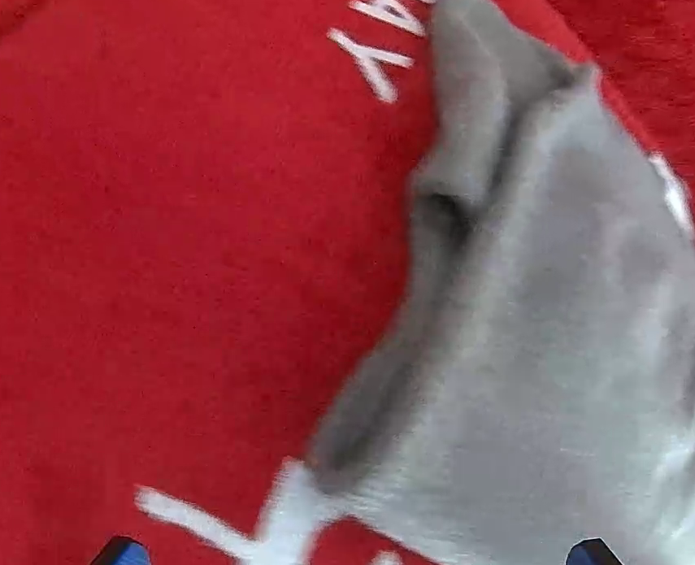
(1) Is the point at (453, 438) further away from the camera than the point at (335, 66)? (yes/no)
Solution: no
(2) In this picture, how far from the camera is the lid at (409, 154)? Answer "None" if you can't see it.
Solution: None
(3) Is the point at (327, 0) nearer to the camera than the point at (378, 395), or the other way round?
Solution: In the comparison between the point at (378, 395) and the point at (327, 0), the closer to the camera is the point at (378, 395).
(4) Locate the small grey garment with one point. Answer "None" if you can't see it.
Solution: (554, 329)
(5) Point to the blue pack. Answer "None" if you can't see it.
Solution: None
